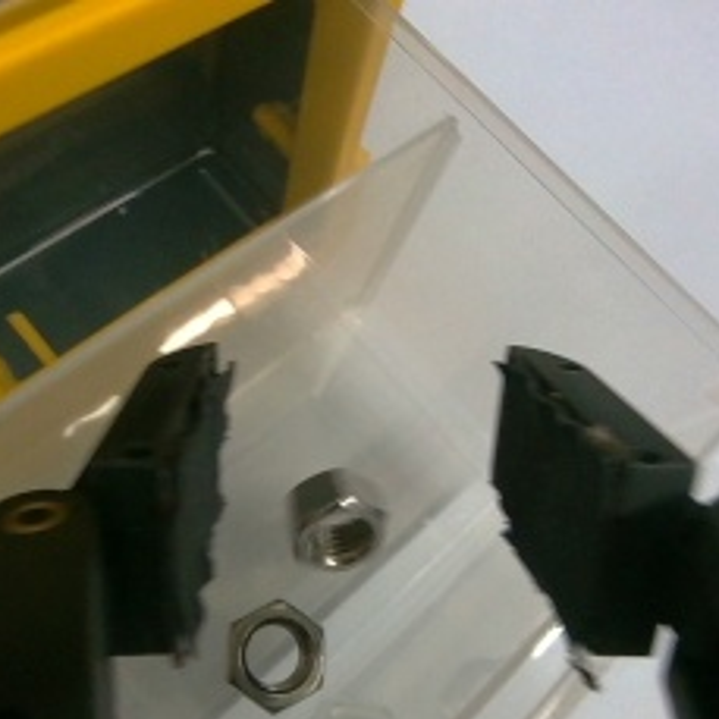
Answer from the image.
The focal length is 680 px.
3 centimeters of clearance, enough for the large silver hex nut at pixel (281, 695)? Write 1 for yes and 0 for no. 1
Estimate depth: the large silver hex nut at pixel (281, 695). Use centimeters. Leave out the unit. 13.7
